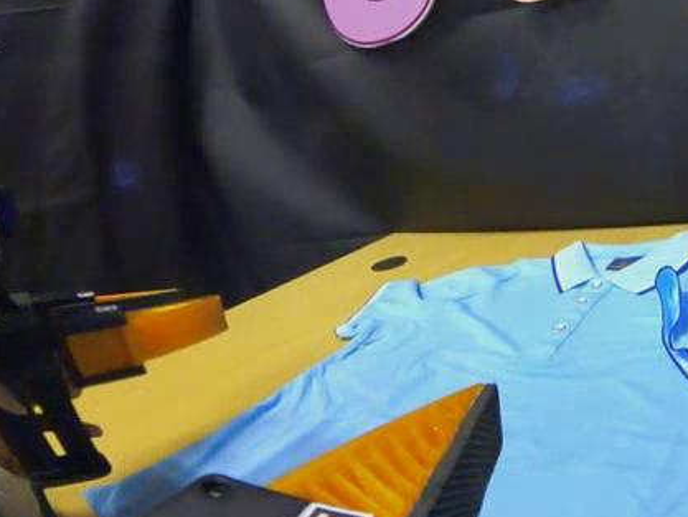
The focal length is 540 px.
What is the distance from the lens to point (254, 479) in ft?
1.137

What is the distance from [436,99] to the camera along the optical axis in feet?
2.284

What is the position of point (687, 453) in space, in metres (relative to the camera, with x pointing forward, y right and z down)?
(0.226, 0.163, 0.130)

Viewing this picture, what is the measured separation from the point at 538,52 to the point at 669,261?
12.95 inches

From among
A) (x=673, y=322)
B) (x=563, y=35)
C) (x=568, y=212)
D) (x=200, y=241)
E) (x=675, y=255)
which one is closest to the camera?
(x=673, y=322)

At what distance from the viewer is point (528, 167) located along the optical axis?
0.648 m

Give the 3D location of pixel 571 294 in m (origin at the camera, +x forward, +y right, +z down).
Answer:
(0.457, 0.207, 0.041)

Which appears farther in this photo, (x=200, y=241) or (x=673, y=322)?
(x=200, y=241)

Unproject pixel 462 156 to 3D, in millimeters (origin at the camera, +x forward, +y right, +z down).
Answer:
(712, 165, -161)

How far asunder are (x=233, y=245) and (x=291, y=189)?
25.4 centimetres

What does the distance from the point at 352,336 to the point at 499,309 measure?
0.497 ft

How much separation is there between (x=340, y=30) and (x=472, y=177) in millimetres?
334

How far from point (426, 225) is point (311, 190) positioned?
9.66 inches

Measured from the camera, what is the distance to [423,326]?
0.505 meters

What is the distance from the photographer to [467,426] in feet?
0.426

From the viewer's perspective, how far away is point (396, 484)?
0.357 ft

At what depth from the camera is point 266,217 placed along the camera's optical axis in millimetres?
1066

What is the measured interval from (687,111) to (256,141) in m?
0.765

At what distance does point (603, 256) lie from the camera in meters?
0.514

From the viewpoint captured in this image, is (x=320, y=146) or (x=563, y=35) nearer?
(x=563, y=35)

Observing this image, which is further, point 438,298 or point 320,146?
point 320,146

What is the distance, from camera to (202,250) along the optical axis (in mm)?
1120

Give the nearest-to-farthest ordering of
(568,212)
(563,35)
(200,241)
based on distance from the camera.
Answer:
(563,35) < (568,212) < (200,241)
